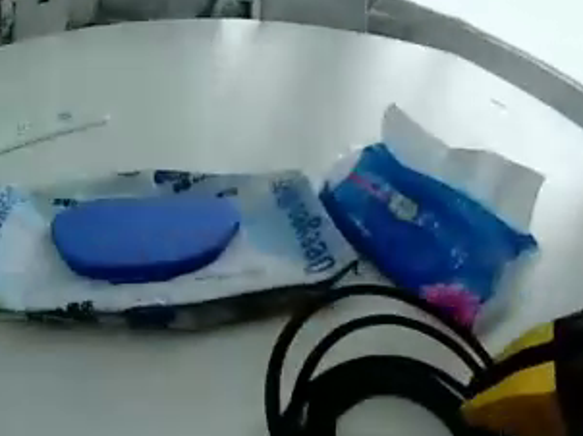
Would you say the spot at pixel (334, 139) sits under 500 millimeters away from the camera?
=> yes
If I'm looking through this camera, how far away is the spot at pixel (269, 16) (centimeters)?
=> 126.4 centimeters.
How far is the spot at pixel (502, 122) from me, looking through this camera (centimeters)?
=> Estimated at 62.3 centimeters.
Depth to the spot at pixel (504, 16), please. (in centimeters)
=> About 196.5 centimeters from the camera.
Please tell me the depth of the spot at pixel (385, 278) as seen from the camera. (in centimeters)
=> The camera is 24.3 centimeters from the spot at pixel (385, 278).
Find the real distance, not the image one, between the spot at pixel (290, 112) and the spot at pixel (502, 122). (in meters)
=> Best guess: 0.401 meters.
